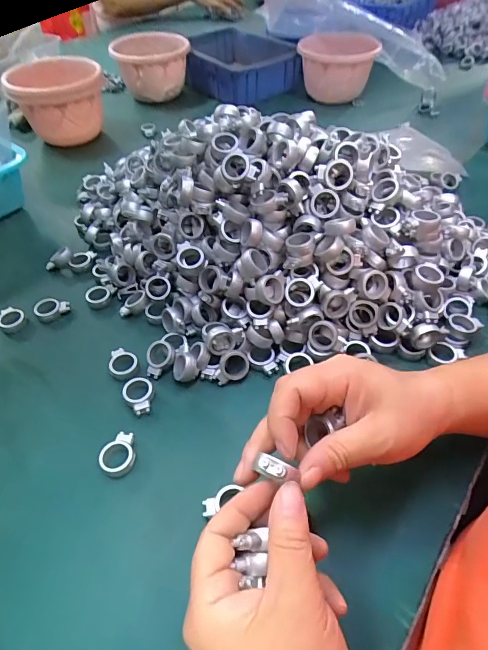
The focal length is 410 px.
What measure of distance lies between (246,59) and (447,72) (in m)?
0.487

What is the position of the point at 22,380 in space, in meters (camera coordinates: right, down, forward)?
(-0.207, 0.052, 0.378)

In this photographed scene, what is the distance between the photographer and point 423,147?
50.7 cm

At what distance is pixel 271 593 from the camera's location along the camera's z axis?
0.577ft

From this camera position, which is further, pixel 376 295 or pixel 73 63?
pixel 73 63

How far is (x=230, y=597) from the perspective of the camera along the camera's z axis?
0.183 meters

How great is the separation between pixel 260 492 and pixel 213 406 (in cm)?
13.7

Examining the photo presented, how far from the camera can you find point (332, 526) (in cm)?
28.4

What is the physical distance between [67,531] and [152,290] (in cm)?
23.4

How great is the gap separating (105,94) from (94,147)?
240mm

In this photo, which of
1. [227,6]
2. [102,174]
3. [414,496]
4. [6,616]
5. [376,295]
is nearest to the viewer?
[6,616]

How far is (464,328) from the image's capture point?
0.381m

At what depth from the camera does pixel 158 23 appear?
1.259m

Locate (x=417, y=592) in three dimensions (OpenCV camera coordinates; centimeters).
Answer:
(10.9, 16.8, 25.5)

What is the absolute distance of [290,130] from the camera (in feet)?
1.254

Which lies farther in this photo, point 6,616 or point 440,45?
point 440,45

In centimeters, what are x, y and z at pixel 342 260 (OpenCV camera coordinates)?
(9.0, -5.8, 37.0)

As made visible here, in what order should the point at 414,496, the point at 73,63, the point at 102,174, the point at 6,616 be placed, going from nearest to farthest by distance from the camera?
the point at 6,616 → the point at 414,496 → the point at 102,174 → the point at 73,63

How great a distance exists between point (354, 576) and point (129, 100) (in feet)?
2.941

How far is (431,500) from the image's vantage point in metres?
0.294

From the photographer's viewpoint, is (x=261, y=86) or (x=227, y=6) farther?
(x=227, y=6)

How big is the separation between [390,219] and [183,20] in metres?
1.279

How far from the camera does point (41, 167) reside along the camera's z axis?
0.675 meters
